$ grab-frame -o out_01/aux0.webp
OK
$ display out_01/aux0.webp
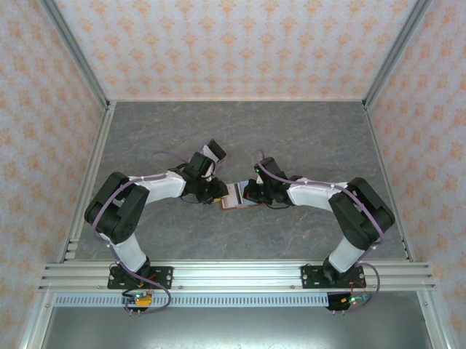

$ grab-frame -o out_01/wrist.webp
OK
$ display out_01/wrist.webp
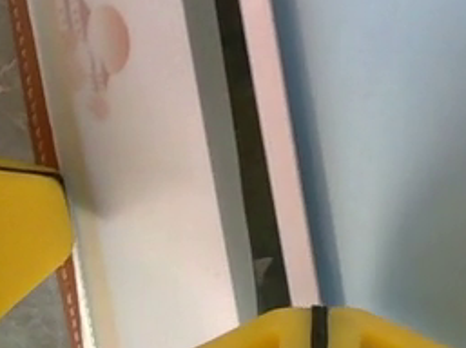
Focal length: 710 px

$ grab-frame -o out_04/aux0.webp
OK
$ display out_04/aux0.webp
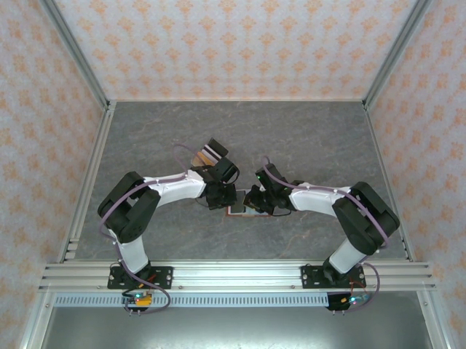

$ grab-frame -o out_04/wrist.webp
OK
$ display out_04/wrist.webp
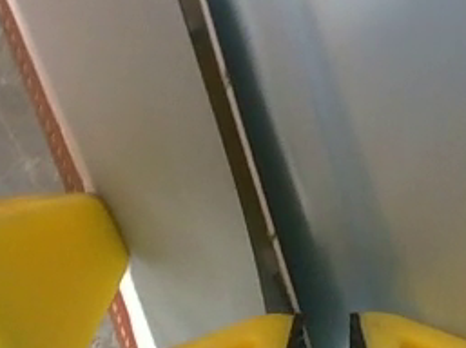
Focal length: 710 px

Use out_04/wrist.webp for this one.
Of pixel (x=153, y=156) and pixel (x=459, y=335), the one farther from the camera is pixel (x=153, y=156).
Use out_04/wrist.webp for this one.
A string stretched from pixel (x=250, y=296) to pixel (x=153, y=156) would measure 2.7 centimeters.
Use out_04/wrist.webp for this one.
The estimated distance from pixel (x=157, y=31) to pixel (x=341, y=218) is 3.8 centimeters.
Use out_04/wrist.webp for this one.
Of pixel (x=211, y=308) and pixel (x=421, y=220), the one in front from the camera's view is pixel (x=421, y=220).
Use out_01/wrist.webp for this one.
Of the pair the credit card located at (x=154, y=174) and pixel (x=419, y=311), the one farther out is the credit card located at (x=154, y=174).
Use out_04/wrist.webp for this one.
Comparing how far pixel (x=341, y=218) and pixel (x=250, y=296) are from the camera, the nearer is pixel (x=341, y=218).
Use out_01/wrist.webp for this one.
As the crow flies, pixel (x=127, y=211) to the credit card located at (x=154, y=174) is 1.2 centimeters.
